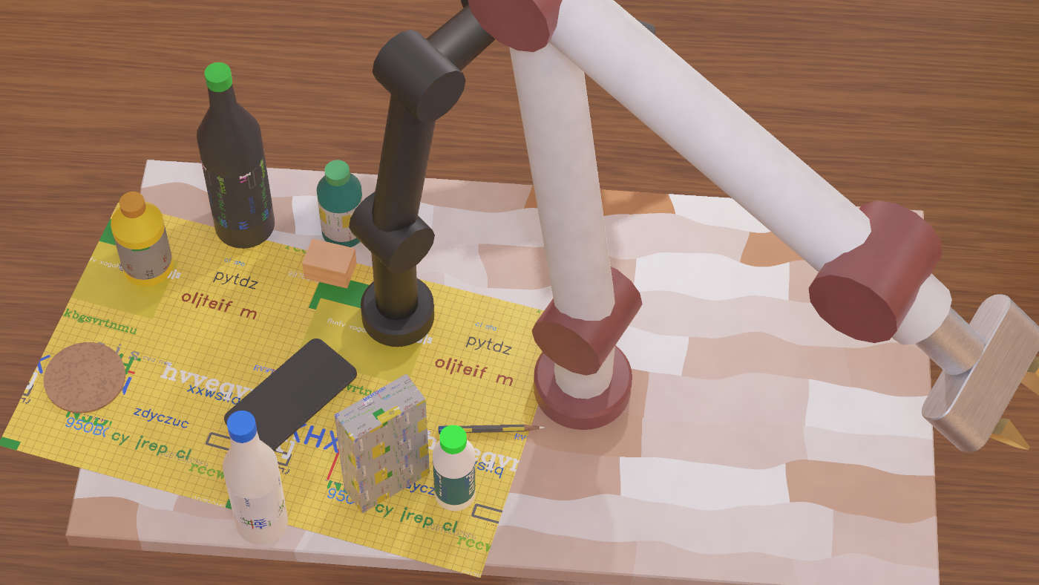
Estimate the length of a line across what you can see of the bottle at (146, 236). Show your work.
True span ≈ 6.1 cm
Endpoints: (116, 244), (166, 232)
Span in the image = √((166 - 116)² + (244 - 232)²) = 51 px
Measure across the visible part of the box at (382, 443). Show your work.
True span ≈ 11.2 cm
Endpoints: (341, 467), (426, 419)
Span in the image = √((426 - 341)² + (467 - 419)²) = 98 px
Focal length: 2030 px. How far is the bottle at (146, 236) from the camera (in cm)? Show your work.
Depth = focal length × true span / span in the image = 2030 × 6.1 / 51 = 242.8 cm
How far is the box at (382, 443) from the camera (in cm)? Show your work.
Depth = focal length × true span / span in the image = 2030 × 11.2 / 98 = 232.0 cm
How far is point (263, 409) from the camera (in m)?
2.42
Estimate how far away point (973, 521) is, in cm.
302.2
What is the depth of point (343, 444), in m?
2.25
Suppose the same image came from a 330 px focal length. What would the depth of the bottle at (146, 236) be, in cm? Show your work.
Depth = focal length × true span / span in the image = 330 × 6.1 / 51 = 39.5 cm
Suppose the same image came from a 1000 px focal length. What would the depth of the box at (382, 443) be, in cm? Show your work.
Depth = focal length × true span / span in the image = 1000 × 11.2 / 98 = 114.3 cm
